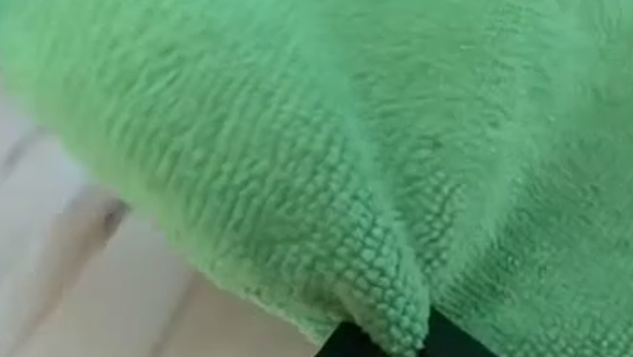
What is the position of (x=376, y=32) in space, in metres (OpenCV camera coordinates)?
(0.012, -0.029, 0.123)

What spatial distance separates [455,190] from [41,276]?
0.086 m

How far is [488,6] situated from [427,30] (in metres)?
0.015

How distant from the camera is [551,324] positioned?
0.390 feet

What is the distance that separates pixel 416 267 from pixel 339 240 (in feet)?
0.056

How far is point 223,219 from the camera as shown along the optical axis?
0.350ft

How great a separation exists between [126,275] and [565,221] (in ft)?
0.307

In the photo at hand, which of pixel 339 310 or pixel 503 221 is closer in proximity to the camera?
pixel 339 310

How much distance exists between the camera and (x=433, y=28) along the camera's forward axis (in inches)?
4.91

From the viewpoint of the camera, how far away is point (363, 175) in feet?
0.354

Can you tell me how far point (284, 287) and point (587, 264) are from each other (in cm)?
6.5

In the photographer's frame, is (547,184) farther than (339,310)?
Yes

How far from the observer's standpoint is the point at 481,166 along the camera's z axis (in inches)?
4.80

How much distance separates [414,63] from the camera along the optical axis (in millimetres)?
123

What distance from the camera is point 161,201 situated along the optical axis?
11.0cm

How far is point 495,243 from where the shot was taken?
4.78 inches

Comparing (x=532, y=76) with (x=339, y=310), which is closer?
(x=339, y=310)

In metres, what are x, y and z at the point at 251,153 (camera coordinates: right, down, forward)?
(-0.011, -0.004, 0.107)

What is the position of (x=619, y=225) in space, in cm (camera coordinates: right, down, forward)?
(6.5, 1.0, 12.4)

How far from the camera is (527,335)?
118 millimetres
